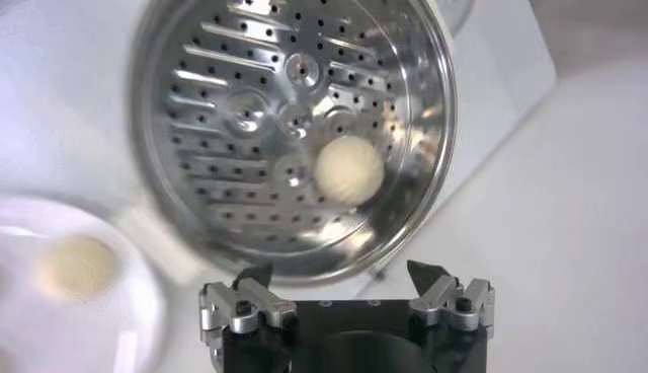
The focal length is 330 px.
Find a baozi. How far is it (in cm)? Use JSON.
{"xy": [349, 168], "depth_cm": 32.5}
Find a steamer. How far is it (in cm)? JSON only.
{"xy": [183, 132], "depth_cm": 30.8}
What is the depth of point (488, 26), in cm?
59.2
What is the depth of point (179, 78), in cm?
29.9
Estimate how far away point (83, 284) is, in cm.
42.0
